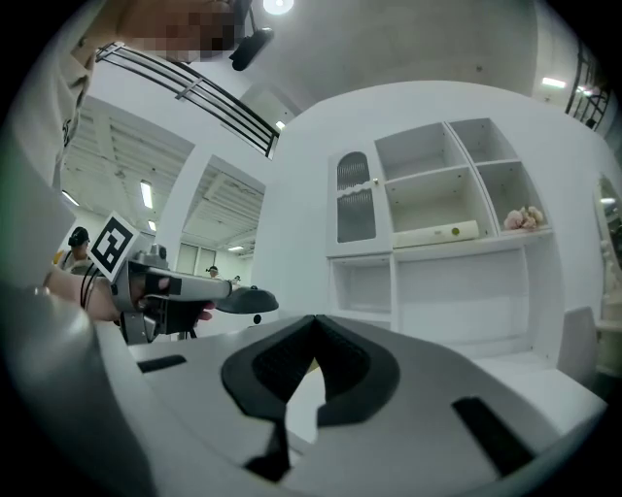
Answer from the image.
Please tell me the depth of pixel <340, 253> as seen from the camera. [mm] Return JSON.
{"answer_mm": 633}

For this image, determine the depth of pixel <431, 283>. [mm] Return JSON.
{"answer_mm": 583}

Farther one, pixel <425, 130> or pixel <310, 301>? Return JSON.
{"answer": "pixel <310, 301>"}

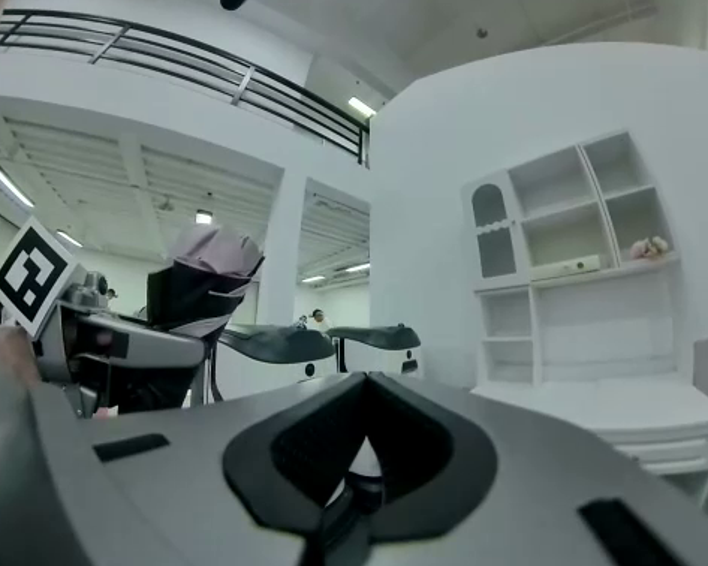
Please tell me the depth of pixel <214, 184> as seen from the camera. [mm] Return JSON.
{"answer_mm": 2324}

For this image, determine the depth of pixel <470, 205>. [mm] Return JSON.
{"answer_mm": 1143}

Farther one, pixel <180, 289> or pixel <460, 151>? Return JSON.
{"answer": "pixel <460, 151>"}

